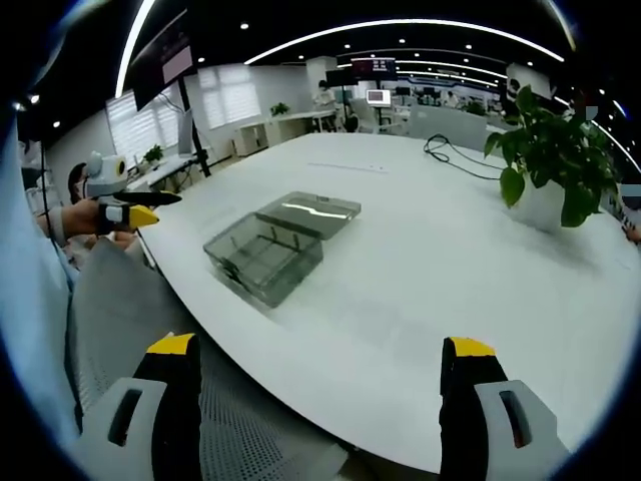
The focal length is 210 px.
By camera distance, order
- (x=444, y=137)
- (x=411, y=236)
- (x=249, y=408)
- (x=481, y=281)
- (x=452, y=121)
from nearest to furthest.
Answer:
(x=249, y=408)
(x=481, y=281)
(x=411, y=236)
(x=444, y=137)
(x=452, y=121)

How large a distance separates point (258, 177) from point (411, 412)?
2.359 feet

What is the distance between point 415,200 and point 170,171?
94.7 cm

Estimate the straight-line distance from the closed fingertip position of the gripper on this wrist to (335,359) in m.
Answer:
0.090

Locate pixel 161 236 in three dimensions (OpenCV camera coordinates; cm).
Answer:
(-43.8, -2.1, 46.1)

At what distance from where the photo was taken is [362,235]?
34.9 centimetres

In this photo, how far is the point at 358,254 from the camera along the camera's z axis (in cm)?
31.6

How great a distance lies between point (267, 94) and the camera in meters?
4.439

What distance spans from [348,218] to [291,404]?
27.3cm

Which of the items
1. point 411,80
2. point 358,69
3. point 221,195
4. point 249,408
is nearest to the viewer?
point 249,408

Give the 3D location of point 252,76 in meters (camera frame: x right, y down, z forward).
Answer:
(-1.742, -4.281, 3.926)

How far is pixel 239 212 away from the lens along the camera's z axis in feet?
1.578

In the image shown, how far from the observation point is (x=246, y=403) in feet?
0.524

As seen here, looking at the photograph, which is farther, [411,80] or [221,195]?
[411,80]

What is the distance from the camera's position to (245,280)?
24.6 centimetres

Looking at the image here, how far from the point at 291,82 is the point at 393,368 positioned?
6640 millimetres

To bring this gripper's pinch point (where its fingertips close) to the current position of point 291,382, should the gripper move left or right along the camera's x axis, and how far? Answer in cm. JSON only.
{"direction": "left", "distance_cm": 3.4}

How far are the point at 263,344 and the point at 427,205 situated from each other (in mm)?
392

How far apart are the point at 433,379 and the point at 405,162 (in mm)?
637

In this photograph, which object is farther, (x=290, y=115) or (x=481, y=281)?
(x=290, y=115)

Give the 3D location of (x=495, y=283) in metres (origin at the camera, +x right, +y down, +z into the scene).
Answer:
(0.249, 0.055, 0.224)

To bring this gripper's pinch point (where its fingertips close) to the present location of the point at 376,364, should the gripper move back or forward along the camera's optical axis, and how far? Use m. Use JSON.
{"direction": "forward", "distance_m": 0.058}

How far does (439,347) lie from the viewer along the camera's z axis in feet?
0.597

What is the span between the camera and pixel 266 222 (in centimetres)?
36.1

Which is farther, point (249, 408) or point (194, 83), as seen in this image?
point (194, 83)

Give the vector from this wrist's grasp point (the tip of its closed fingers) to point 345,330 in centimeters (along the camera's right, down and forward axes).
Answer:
(2.2, 3.3, 9.6)

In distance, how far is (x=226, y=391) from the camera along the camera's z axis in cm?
16.8
